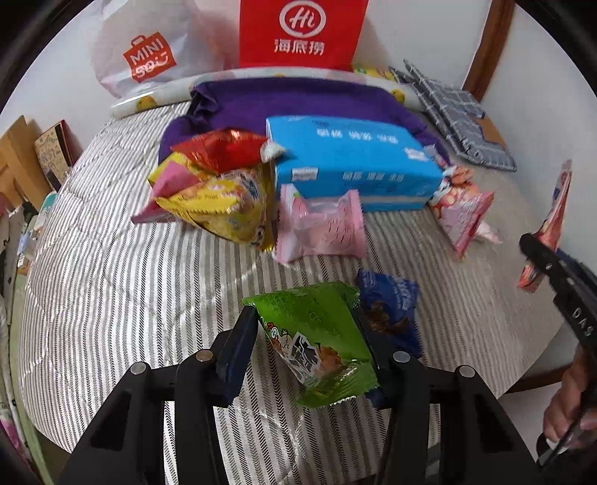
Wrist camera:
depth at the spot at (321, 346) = 9 centimetres
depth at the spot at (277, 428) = 11 centimetres
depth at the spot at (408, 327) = 14 centimetres
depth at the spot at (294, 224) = 15 centimetres
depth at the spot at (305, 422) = 12 centimetres
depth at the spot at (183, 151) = 12 centimetres
